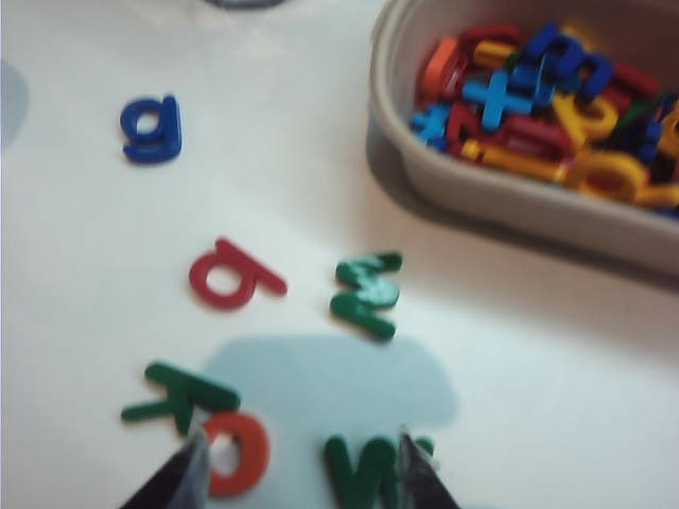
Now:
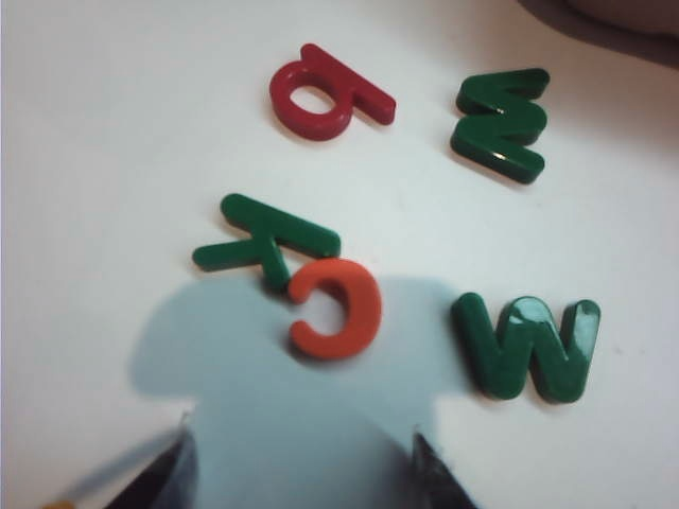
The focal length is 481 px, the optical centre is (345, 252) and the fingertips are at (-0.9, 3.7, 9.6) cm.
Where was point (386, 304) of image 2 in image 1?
[274, 446]
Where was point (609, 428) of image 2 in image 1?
out of view
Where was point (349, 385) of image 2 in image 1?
out of view
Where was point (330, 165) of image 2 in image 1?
[235, 332]
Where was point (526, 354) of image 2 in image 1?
[377, 486]
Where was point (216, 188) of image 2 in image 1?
[144, 354]
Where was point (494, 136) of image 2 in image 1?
[360, 306]
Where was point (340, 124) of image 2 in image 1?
[243, 300]
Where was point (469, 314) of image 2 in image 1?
[335, 453]
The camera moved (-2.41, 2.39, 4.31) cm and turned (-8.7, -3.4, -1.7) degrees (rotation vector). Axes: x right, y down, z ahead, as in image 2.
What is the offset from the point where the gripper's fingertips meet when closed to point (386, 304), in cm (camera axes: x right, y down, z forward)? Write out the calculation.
Match in image 1: (274, 446)
Lens distortion: small
Without the rotation = (274, 446) rotated by (8.7, 3.4, 1.7) degrees = (301, 363)
Parallax in x = 301 - 386 = -85 px
Pixels from centre = 301 - 345 = -44 px
Depth = (focal length × move right - pixels from centre × move ahead) / parallax = (481 × (-2.41) - (-44) × 4.31) / (-85) = (-1159.21 - (-189.64)) / (-85) = -969.57 / (-85) = 11.4 cm
Right of the camera = (x - centre x) × depth / focal length = (386 - 345) × 11.4 / 481 = 1.0 cm
Down from the camera = (y - centre y) × depth / focal length = (304 - 252) × 11.4 / 481 = 1.2 cm
From the fingertips = (right, down, depth) - fingertips = (1.0, 1.2, 11.4) - (-0.9, 3.7, 9.6) = (1.9, -2.5, 1.8) cm
Between the fingers? no
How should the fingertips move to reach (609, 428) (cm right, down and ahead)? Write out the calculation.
Match in image 1: out of view, so can't triangulate
Depth by eye ≈ 10.8 cm
Right of the camera = (x - centre x) × depth / focal length = (609 - 345) × 10.8 / 481 = 5.9 cm
Down from the camera = (y - centre y) × depth / focal length = (428 - 252) × 10.8 / 481 = 4.0 cm
From the fingertips = (right, down, depth) - fingertips = (5.9, 4.0, 10.8) - (-0.9, 3.7, 9.6) = (6.8, 0.3, 1.2) cm
Between the fingers? no
